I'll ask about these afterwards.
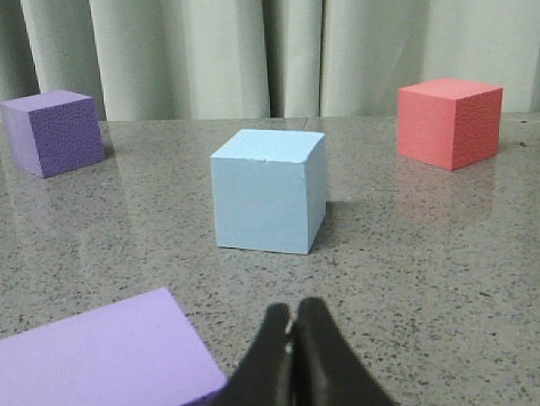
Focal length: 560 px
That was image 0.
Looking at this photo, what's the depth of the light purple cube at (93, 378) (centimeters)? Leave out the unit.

16.4

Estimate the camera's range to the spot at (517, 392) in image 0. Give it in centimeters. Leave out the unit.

22.8

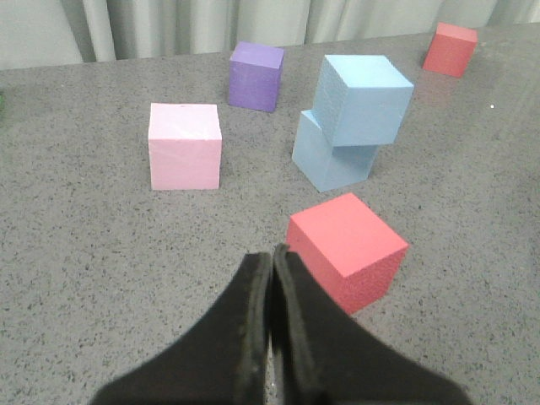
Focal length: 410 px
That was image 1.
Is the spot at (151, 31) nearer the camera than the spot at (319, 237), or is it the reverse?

spot at (319, 237)

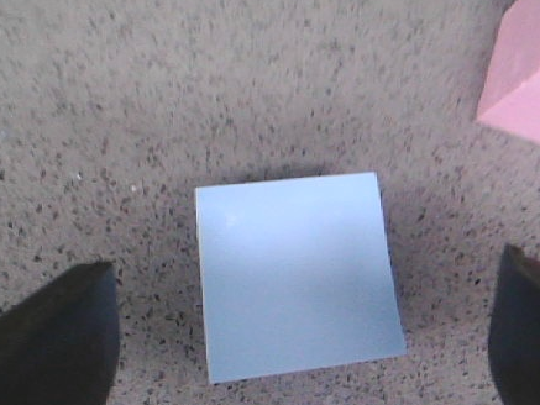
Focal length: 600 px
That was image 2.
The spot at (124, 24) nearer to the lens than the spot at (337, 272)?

No

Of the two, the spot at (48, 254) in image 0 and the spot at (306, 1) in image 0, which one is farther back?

spot at (306, 1) in image 0

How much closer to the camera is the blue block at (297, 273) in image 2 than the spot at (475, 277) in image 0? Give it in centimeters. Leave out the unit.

11.4

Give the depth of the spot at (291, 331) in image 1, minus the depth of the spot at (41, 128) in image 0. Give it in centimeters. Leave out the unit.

-40.7

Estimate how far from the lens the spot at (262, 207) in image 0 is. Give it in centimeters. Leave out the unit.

34.1

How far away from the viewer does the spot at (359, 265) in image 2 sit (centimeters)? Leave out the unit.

19.7

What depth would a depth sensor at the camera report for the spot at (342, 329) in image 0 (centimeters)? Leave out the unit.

27.5

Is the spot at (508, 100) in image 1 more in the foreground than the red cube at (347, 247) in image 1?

No

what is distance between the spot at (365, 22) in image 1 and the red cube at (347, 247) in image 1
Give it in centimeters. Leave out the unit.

60.4

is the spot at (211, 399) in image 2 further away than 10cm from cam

Yes

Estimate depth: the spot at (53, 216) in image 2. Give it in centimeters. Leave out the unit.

25.1

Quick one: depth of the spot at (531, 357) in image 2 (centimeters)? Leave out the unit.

9.2

